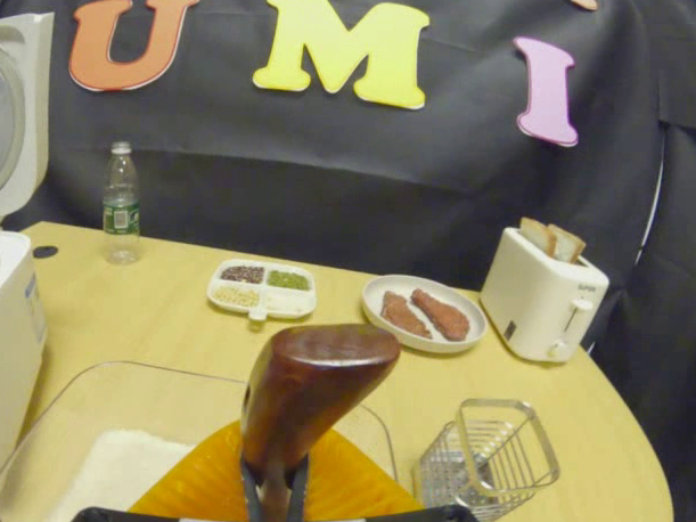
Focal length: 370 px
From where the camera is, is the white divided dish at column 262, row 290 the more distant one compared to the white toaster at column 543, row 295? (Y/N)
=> Y
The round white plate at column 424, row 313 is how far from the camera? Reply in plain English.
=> It's 57.2 cm away.
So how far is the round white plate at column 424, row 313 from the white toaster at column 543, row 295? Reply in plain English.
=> I get 19.6 cm.
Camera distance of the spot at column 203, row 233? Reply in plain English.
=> Roughly 75.1 cm from the viewpoint.
